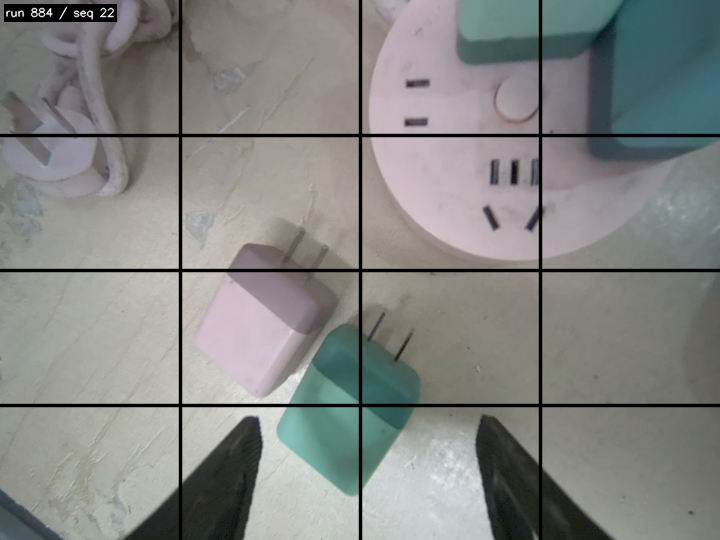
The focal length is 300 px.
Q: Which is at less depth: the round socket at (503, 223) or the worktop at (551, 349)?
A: the round socket
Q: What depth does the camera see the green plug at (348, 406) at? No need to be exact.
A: 11cm
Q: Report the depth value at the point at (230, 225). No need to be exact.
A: 15cm
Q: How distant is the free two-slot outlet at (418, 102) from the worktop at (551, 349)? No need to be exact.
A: 10cm
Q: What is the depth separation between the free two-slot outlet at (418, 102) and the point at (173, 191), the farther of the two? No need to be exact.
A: 5cm
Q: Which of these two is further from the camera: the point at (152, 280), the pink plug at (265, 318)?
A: the point at (152, 280)
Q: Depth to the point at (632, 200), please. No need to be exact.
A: 9cm
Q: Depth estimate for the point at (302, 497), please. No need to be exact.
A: 14cm
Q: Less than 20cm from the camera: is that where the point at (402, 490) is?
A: yes
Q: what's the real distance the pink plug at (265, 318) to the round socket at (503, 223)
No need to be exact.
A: 9cm
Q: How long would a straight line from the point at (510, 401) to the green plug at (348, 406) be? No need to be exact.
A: 7cm
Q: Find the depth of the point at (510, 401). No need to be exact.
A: 13cm
